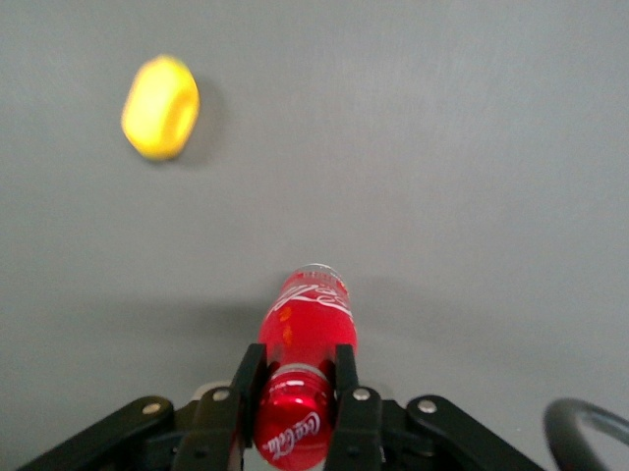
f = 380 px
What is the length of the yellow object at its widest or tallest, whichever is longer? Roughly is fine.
3 inches
